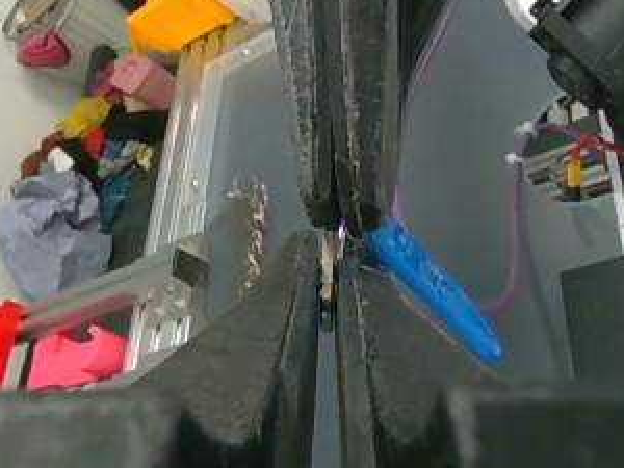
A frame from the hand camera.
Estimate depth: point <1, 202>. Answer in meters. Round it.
Depth: 2.53 meters.

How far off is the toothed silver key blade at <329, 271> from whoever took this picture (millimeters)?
131 millimeters from the camera.

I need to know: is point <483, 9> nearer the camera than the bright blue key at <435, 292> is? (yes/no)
No.

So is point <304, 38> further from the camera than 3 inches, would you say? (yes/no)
Yes.

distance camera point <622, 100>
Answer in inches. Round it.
Estimated at 19 inches.

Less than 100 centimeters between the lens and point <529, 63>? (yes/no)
Yes.

